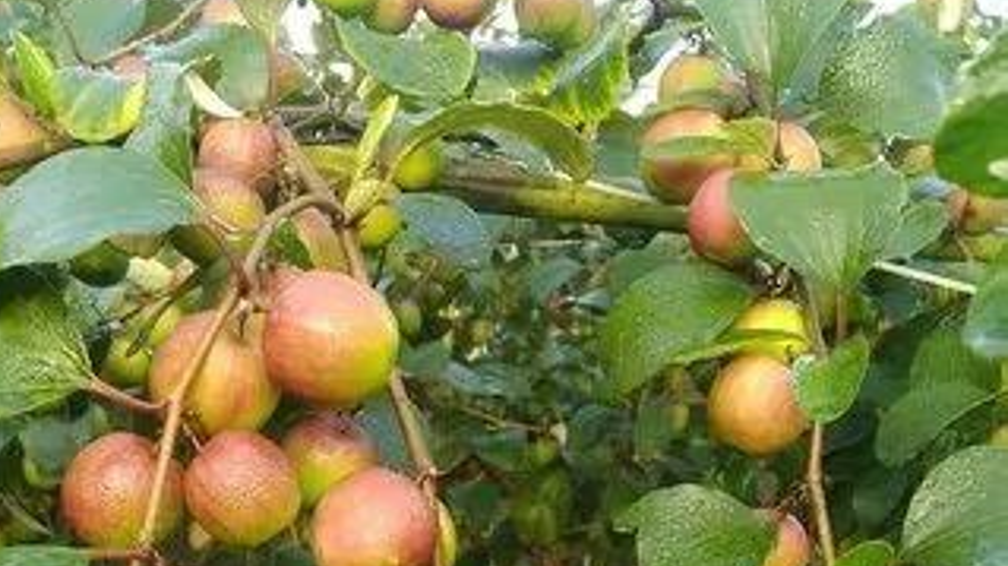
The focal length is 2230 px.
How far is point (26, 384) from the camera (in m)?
0.588
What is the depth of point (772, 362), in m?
0.704
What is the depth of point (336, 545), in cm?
59.1
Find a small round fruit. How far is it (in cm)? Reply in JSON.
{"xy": [330, 336], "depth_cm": 59.6}
